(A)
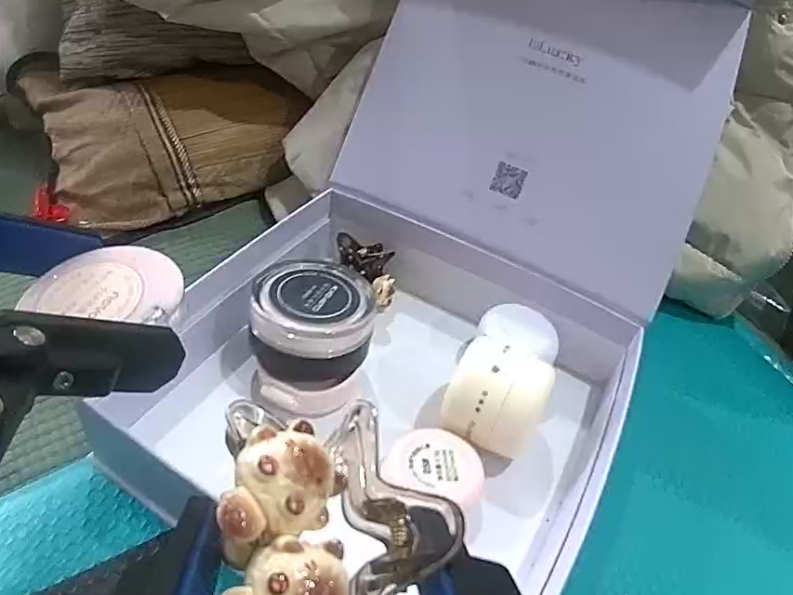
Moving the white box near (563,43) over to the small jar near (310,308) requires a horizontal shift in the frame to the left.
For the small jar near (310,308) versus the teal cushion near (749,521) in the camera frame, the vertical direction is up.
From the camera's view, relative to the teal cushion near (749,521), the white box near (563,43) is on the left.
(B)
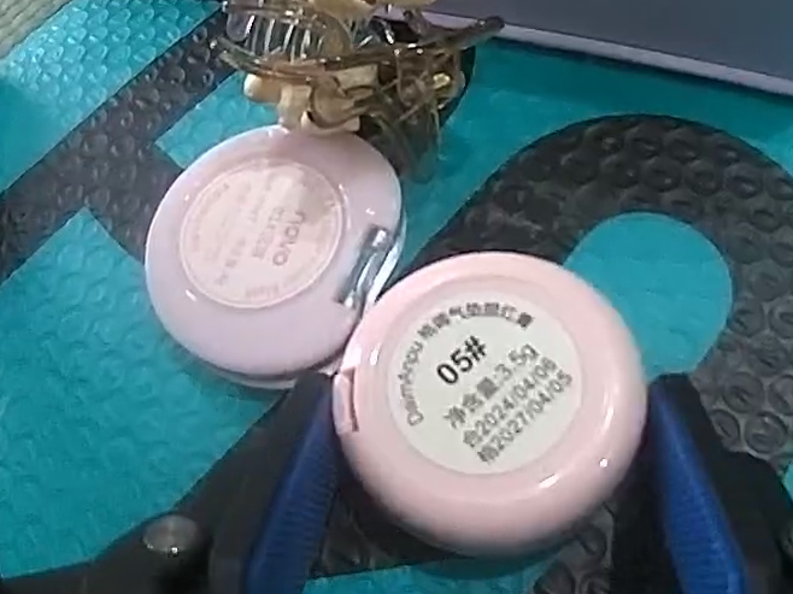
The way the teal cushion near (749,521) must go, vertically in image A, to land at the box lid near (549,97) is up.
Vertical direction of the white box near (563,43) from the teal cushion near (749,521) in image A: up
